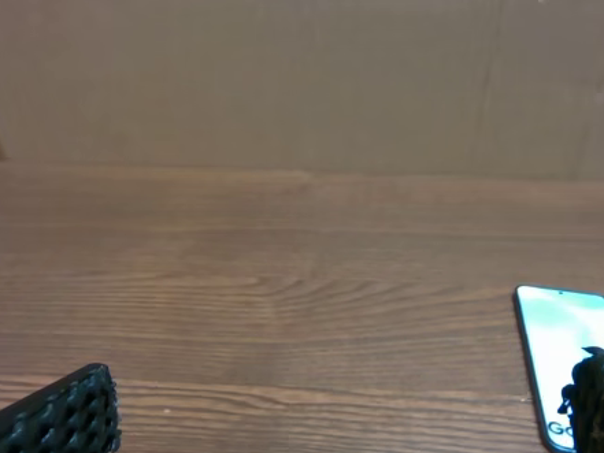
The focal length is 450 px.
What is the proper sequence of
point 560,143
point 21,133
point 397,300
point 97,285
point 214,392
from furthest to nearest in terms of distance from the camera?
point 21,133
point 560,143
point 97,285
point 397,300
point 214,392

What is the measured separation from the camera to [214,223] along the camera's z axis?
49.8 cm

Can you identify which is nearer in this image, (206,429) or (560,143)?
(206,429)

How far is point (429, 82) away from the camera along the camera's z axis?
0.555 m

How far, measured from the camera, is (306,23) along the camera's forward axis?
53.9 centimetres

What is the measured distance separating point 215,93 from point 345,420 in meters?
0.453

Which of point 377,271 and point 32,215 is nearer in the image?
point 377,271

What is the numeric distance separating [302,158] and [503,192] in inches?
10.62

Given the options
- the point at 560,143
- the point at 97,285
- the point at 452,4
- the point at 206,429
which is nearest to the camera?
the point at 206,429

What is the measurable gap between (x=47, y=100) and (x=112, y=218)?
0.753 ft

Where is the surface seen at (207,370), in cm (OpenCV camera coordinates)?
(-6.6, 10.1, 31.7)

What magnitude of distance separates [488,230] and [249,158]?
331mm

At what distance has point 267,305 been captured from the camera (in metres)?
0.374

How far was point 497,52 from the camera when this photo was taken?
20.88 inches

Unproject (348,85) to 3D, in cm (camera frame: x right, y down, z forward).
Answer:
(6.0, -18.0, 56.8)

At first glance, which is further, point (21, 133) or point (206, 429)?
point (21, 133)

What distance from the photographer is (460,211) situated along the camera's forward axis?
0.511 metres

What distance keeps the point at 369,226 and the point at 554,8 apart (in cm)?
33.8

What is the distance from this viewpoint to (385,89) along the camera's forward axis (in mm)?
565

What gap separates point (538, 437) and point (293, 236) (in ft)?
0.939

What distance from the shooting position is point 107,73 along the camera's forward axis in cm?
59.2

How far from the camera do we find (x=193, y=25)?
553 mm

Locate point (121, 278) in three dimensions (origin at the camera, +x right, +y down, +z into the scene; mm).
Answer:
(-164, 47, 416)
